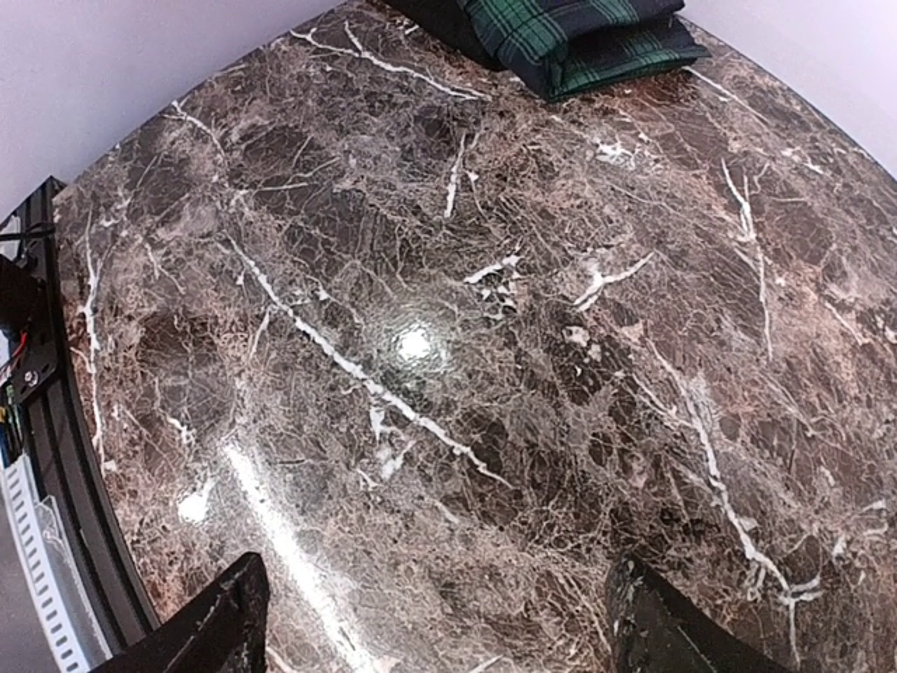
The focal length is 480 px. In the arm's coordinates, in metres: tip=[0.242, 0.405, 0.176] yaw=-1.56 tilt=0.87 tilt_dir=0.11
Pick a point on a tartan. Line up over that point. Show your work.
Tartan: at (568, 48)
Where the gripper would land: (471, 556)
Gap right in the picture ≈ 0.097 m
Gap up in the picture ≈ 0.369 m
Picture right, in the arm's axes = (cos(yaw), sin(yaw)) = (cos(-1.56), sin(-1.56)) = (0.011, -1.000)
Picture up, in the arm's axes = (-sin(yaw), cos(yaw)) = (1.000, 0.011)
Move = gap right · picture right + gap up · picture up = 0.097 · (0.011, -1.000) + 0.369 · (1.000, 0.011) = (0.370, -0.093) m
Target = tip + move = (0.242, 0.405) + (0.370, -0.093) = (0.612, 0.312) m
Length of the move = √(0.370² + (-0.093)²) = 0.382 m
Lined up already (within 0.02 m)? 0.382 ≥ 0.02, so no
